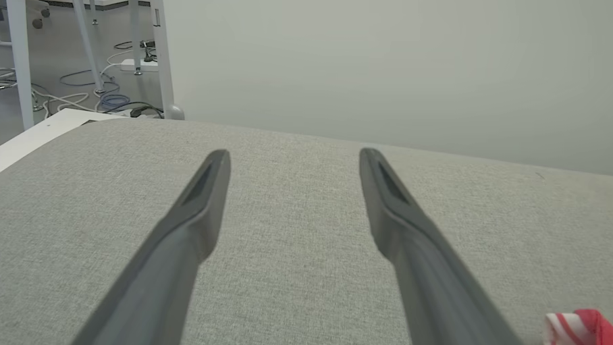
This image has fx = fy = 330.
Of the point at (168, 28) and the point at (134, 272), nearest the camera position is the point at (134, 272).
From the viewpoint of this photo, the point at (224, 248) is 27.4 cm away.
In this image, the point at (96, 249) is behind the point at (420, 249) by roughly 18.5 cm.
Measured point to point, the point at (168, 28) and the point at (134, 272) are 69.7 cm apart.
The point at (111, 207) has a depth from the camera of 30.0 cm.
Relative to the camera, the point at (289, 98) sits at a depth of 68.4 cm.
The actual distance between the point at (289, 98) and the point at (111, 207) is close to 45.4 cm.
